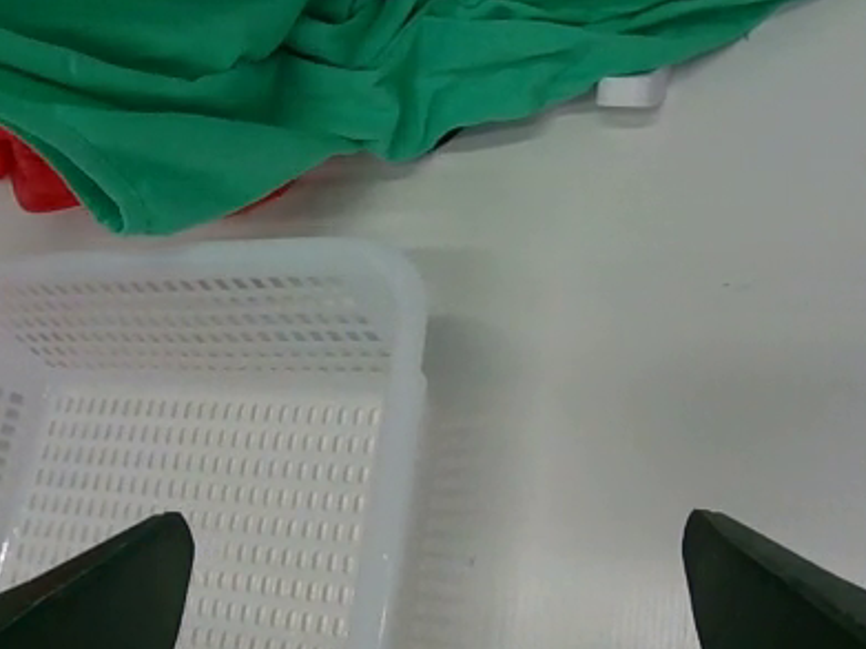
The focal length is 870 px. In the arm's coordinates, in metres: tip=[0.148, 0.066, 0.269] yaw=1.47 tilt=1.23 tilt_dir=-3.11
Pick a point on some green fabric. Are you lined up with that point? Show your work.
Green fabric: at (189, 43)
Going straight down, the gripper lands at: (654, 645)
Offset right in the picture ≈ -0.157 m
Offset up in the picture ≈ 0.250 m
Picture right, in the arm's axes = (cos(yaw), sin(yaw)) = (cos(1.47), sin(1.47)) = (0.101, 0.995)
Picture up, in the arm's axes = (-sin(yaw), cos(yaw)) = (-0.995, 0.101)
Move = offset right × picture right + offset up × picture up = -0.157 × (0.101, 0.995) + 0.250 × (-0.995, 0.101) = (-0.265, -0.131) m
Target = tip + move = (0.148, 0.066) + (-0.265, -0.131) = (-0.117, -0.065) m
Length of the move = √((-0.265)² + (-0.131)²) = 0.296 m
Lined up (within 0.02 m)? 0.296 ≥ 0.02, so no
